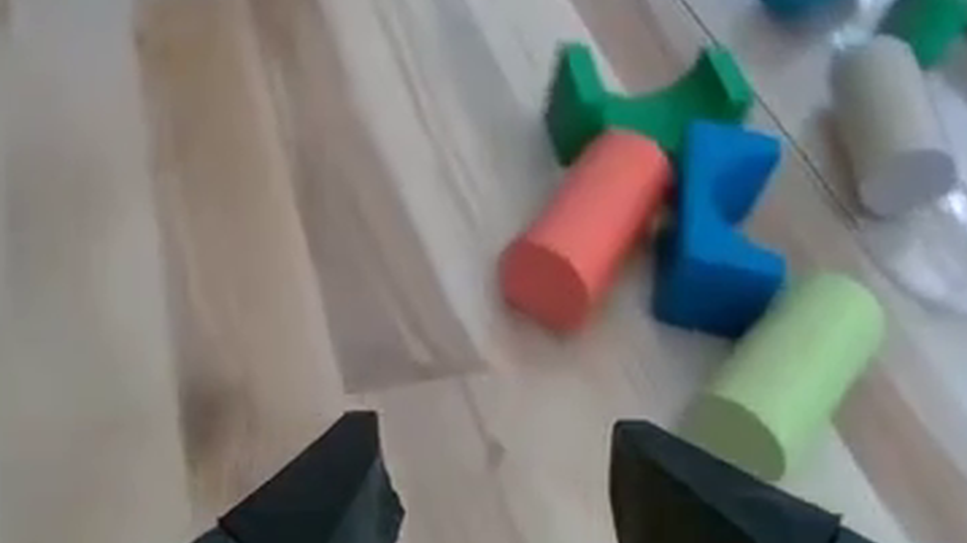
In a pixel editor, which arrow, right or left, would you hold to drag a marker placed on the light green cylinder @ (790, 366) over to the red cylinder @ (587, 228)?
Left.
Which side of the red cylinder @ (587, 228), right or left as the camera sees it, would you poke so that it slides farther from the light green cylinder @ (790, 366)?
Right.
